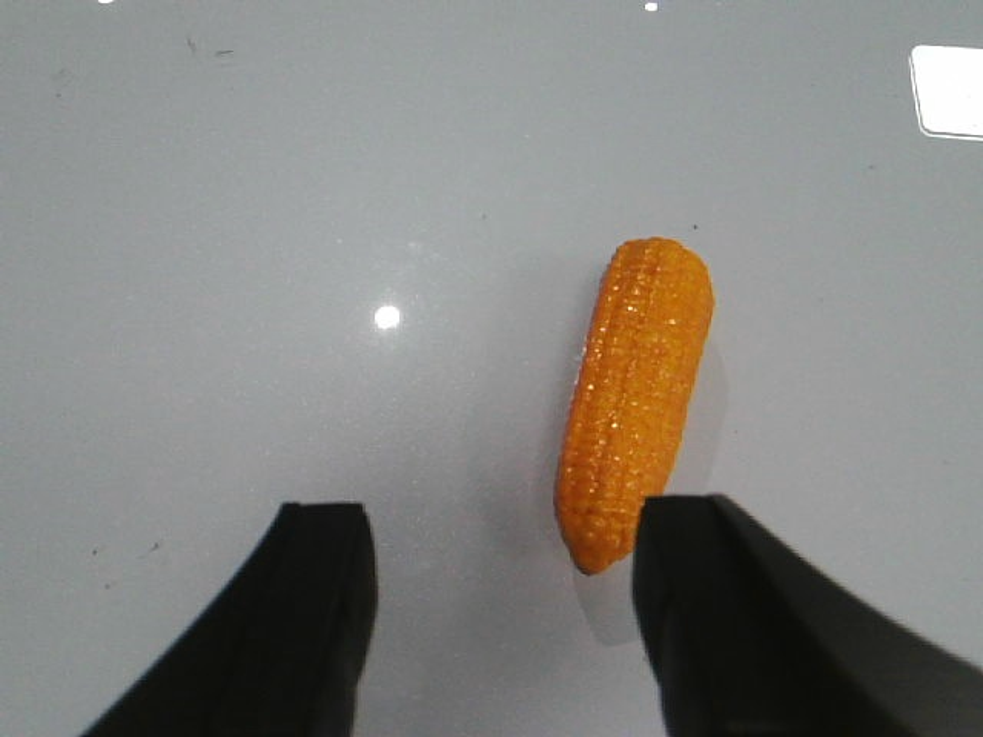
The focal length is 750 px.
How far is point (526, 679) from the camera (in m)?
0.266
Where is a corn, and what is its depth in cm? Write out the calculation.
Location: (653, 307)
Edges: (589, 573), (670, 239)
Size in the image = √((670 − 589)² + (573 − 239)²) = 344 px
Physical size ≈ 13.2 cm
Depth = focal length × physical size ÷ size in the image = 750 × 13.2 ÷ 344 = 28.8 cm
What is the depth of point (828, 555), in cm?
28.1
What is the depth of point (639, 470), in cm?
26.1
